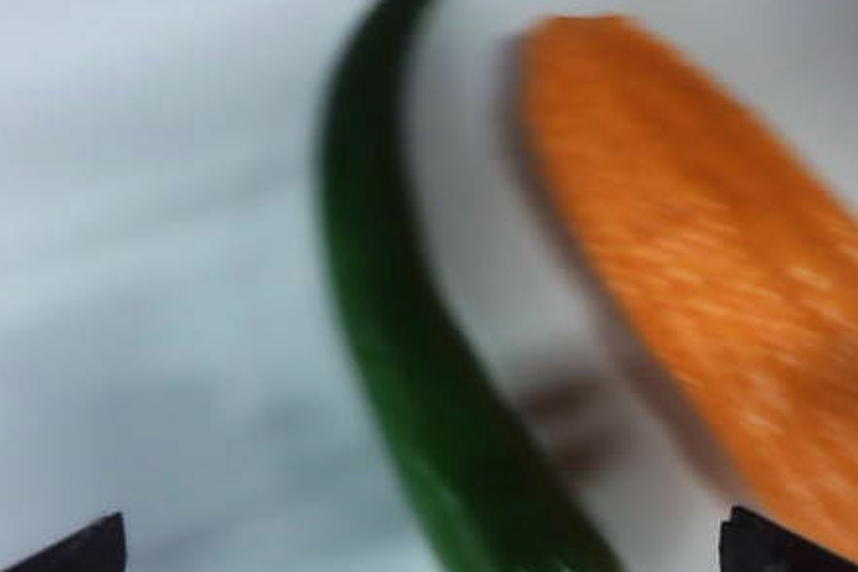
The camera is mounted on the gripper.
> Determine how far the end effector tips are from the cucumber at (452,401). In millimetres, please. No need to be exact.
35mm
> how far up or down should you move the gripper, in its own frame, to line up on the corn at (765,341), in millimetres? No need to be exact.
20mm up
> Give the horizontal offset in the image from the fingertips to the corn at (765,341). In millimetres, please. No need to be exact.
60mm right
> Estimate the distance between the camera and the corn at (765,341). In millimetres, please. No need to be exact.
158mm
